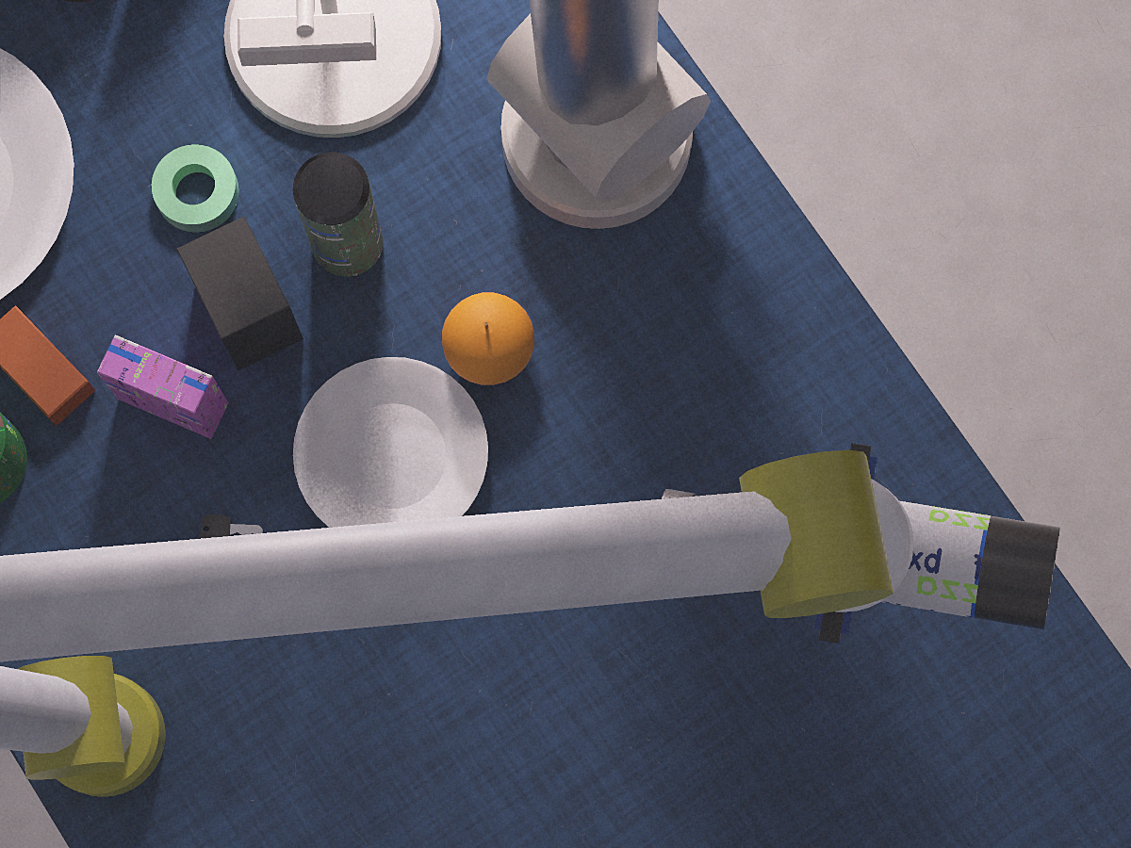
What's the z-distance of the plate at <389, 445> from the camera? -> approx. 172 centimeters
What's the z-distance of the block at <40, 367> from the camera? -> approx. 171 centimeters
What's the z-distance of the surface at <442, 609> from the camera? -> approx. 112 centimeters
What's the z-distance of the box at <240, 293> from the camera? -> approx. 166 centimeters
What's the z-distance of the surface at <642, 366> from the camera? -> approx. 174 centimeters
